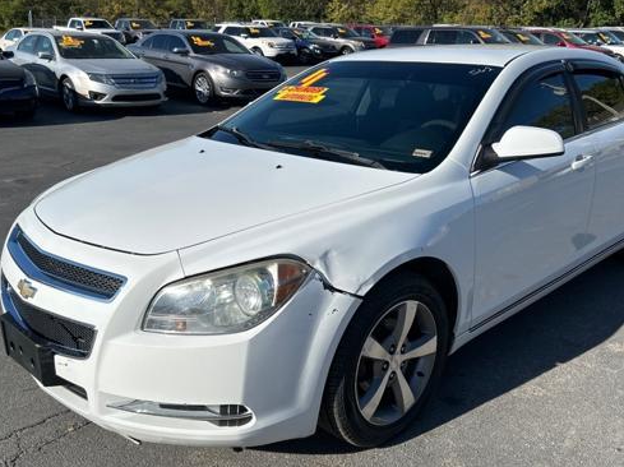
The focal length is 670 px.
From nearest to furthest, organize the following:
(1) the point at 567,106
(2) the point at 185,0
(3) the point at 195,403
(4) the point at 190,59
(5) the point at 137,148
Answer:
(3) the point at 195,403 → (1) the point at 567,106 → (5) the point at 137,148 → (4) the point at 190,59 → (2) the point at 185,0

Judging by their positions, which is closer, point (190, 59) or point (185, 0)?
point (190, 59)

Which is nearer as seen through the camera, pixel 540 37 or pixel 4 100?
pixel 4 100

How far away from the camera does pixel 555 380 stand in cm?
337

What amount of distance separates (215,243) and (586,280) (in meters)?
3.27

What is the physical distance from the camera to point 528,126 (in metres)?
3.24

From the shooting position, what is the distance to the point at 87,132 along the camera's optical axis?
11373 mm

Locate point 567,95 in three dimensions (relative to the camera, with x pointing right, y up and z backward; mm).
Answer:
(1466, 795, -3812)

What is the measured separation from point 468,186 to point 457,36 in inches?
792

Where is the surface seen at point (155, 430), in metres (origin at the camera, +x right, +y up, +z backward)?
(-0.55, -0.69, -2.39)

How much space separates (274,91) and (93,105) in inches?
375

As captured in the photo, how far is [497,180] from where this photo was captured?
3.11 meters

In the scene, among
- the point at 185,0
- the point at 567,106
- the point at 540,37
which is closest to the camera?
the point at 567,106

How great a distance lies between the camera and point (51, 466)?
8.98ft

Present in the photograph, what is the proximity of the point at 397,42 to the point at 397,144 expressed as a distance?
2113 centimetres

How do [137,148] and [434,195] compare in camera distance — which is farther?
[137,148]

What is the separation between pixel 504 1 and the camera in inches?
1692

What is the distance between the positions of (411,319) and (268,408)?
734mm

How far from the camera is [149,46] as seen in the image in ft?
55.2

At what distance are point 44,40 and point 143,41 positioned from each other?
133 inches

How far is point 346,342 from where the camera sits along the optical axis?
98.1 inches

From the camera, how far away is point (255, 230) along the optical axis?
2.48 metres

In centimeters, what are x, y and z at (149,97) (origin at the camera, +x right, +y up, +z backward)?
(-315, 265, -1327)
